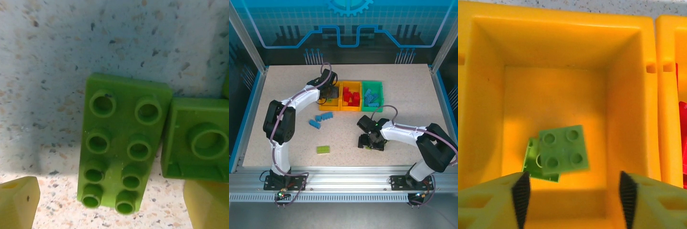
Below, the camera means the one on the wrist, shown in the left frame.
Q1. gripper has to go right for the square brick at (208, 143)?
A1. Yes

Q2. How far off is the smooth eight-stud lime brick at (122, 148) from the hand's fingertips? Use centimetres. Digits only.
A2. 2.7

